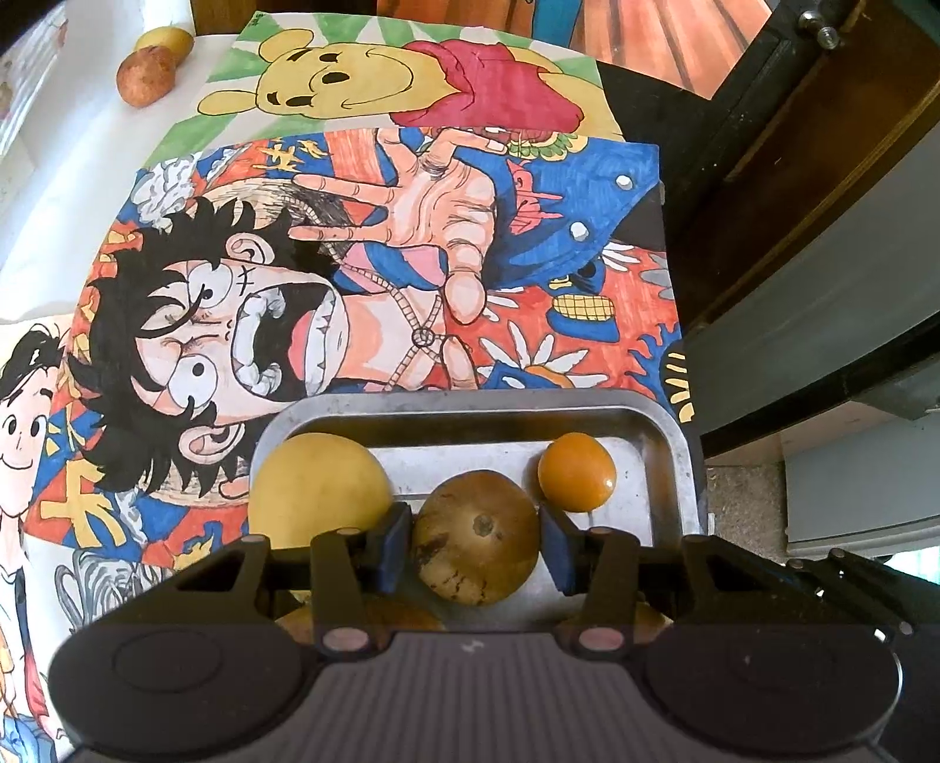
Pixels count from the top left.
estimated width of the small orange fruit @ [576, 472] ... 3.3 centimeters.
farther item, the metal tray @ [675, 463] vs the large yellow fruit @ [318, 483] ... The metal tray.
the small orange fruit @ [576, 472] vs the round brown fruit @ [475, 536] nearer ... The round brown fruit.
